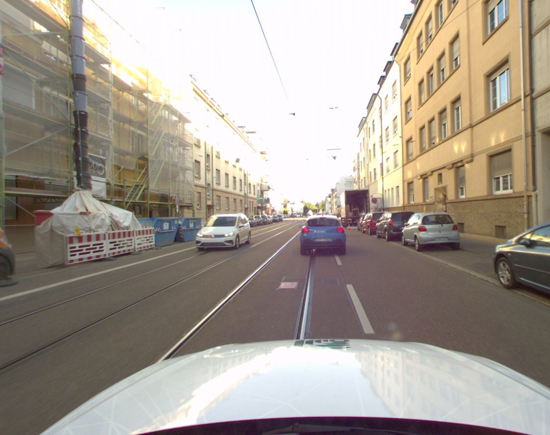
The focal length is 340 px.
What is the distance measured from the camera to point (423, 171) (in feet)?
73.4

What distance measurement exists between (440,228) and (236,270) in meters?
7.88

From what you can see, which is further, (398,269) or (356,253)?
(356,253)

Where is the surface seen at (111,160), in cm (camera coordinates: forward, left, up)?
(1856, 823, 290)

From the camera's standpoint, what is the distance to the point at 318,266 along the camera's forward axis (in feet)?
31.5

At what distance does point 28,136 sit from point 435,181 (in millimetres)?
20797

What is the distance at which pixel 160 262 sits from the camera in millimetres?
11980

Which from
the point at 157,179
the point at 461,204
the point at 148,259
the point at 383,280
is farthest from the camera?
the point at 157,179

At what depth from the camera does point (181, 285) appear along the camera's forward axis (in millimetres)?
7712

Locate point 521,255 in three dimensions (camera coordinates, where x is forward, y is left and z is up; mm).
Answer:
(5609, -4449, -681)

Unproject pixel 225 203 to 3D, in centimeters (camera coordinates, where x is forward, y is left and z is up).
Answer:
(4640, 630, 190)

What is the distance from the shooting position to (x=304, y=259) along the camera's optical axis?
1117 cm

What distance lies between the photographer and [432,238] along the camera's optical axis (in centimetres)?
1226

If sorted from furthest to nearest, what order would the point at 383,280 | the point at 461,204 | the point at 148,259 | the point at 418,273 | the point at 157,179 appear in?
the point at 157,179 → the point at 461,204 → the point at 148,259 → the point at 418,273 → the point at 383,280

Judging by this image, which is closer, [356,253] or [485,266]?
[485,266]

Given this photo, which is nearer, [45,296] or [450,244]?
[45,296]

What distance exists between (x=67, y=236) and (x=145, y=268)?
10.00 ft

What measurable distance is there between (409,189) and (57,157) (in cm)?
2370

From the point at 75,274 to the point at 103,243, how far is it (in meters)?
2.87

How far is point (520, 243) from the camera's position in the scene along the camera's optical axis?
5690 millimetres

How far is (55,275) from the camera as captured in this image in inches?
409

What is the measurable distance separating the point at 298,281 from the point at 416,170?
800 inches

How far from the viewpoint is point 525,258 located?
18.0ft
